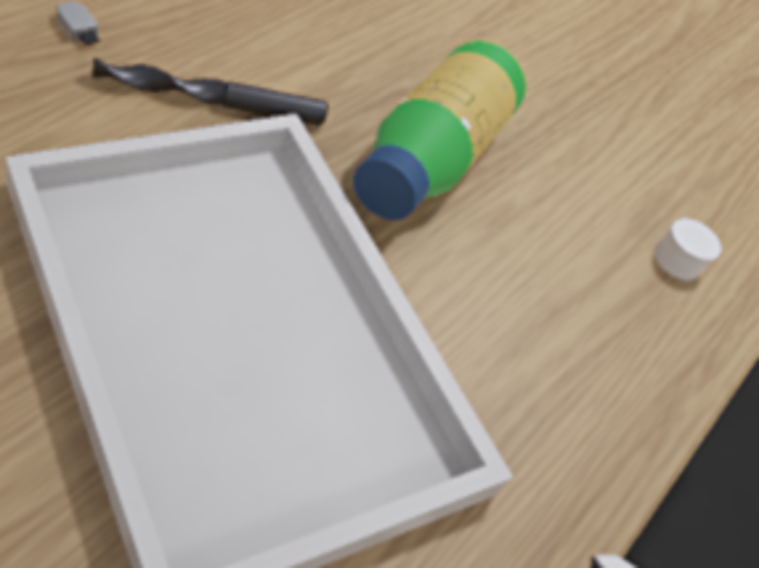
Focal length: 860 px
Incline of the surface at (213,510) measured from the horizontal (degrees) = 0
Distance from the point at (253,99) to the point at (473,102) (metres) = 0.100
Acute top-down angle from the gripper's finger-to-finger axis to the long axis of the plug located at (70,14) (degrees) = 54
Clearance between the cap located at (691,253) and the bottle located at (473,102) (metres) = 0.090
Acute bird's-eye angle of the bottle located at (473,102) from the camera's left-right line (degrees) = 60
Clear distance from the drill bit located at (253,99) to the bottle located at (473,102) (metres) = 0.027
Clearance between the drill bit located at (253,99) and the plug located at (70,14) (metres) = 0.017
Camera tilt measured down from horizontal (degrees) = 49
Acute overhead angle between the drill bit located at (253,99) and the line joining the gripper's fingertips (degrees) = 1
